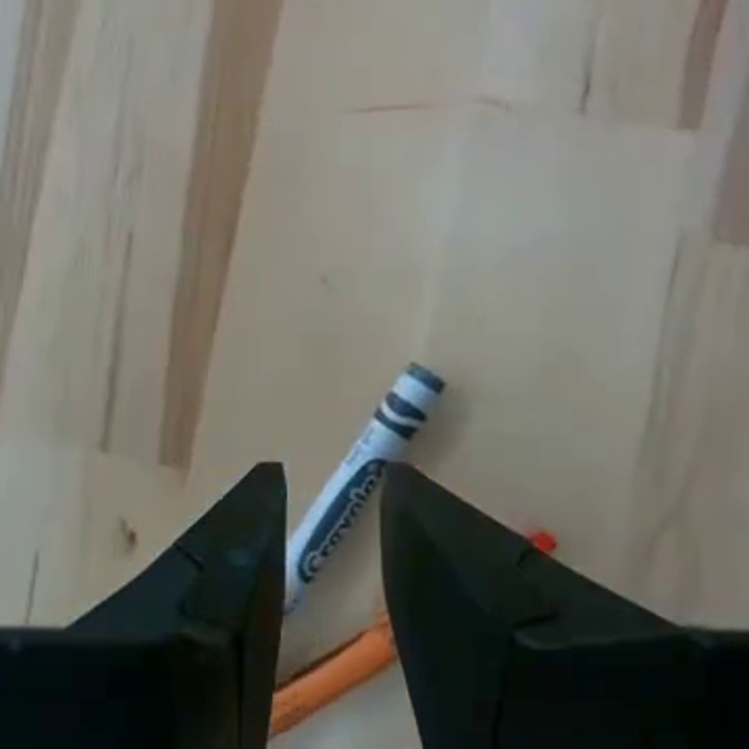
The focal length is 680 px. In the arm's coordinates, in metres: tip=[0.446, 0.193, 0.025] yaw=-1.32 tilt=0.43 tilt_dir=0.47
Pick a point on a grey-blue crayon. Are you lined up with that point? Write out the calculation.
Grey-blue crayon: at (381, 435)
Spot straight below the gripper: (340, 484)
Offset right in the image ≈ 0.009 m
Offset up in the image ≈ 0.009 m
Image right, in the arm's axes = (cos(yaw), sin(yaw)) = (cos(-1.32), sin(-1.32)) = (0.248, -0.969)
Image up, in the arm's axes = (-sin(yaw), cos(yaw)) = (0.969, 0.248)
Move = offset right · image right + offset up · image up = 0.009 · (0.248, -0.969) + 0.009 · (0.969, 0.248) = (0.011, -0.006) m
Target = tip + move = (0.446, 0.193) + (0.011, -0.006) = (0.457, 0.187) m
Distance to move = √(0.011² + (-0.006)²) = 0.013 m
Lined up (within 0.02 m)? 0.013 < 0.02, so yes
